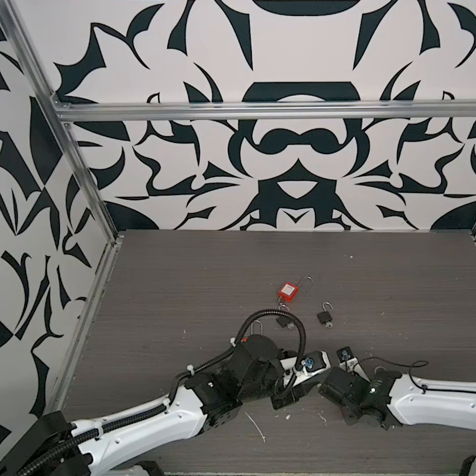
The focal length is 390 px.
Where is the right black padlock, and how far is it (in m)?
(325, 317), 1.044 m
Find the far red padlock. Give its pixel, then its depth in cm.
(287, 291), 107.7 cm
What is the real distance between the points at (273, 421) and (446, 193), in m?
0.84
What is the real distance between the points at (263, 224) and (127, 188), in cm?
42.8
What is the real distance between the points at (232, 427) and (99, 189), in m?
0.80
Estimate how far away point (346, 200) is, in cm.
120.7
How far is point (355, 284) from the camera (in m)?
1.14
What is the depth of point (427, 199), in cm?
120.1
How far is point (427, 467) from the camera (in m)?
0.81
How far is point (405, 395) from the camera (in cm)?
58.8
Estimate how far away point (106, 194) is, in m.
1.17
